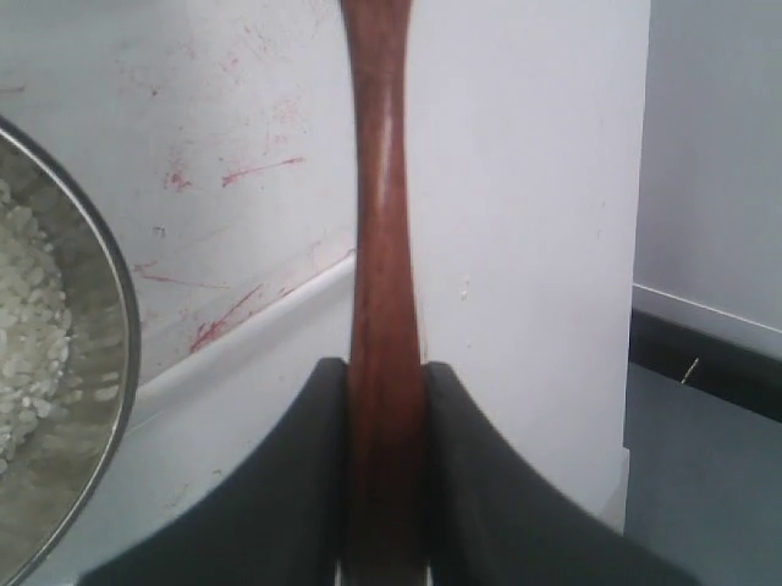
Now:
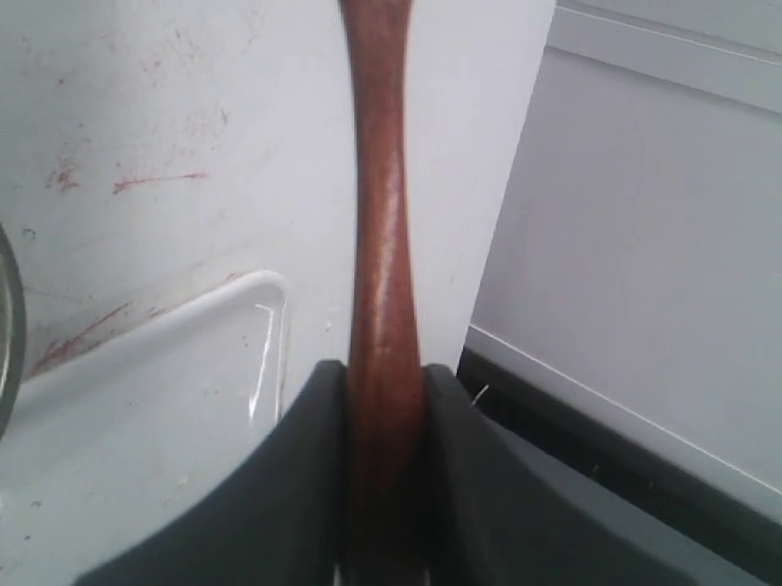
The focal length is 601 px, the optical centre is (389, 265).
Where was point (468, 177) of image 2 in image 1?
[591, 118]
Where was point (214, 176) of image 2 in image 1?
[311, 157]
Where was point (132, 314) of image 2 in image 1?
[266, 295]
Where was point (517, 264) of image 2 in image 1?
[691, 213]
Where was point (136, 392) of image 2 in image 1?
[284, 368]
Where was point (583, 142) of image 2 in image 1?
[740, 60]
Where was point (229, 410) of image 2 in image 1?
hidden
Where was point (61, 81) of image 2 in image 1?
[156, 92]
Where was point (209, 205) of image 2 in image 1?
[313, 186]
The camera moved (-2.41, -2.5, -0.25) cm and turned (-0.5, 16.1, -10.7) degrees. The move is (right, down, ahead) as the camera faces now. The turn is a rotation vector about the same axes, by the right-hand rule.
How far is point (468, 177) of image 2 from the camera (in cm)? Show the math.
In image 1: (591, 118)
Lens distortion: small
With the camera's turn undone = (591, 118) rotated by (0.5, -16.1, 10.7) degrees = (439, 144)
Disparity in y = 144 − 177 = -33 px
Pixels from centre = 144 − 265 = -121 px
Depth = (focal length × move down − pixels from centre × move ahead) / disparity = (601 × (-2.5) − (-121) × (-0.25)) / (-33) = (-1502.5 − 30.25) / (-33) = -1532.75 / (-33) = 46.4 cm
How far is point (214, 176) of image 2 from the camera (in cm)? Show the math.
In image 1: (311, 157)
Lens distortion: small
With the camera's turn undone = (311, 157) rotated by (0.5, -16.1, 10.7) degrees = (153, 113)
Disparity in y = 113 − 176 = -63 px
Pixels from centre = 113 − 265 = -152 px
Depth = (focal length × move down − pixels from centre × move ahead) / disparity = (601 × (-2.5) − (-152) × (-0.25)) / (-63) = (-1502.5 − 38) / (-63) = -1540.5 / (-63) = 24.5 cm
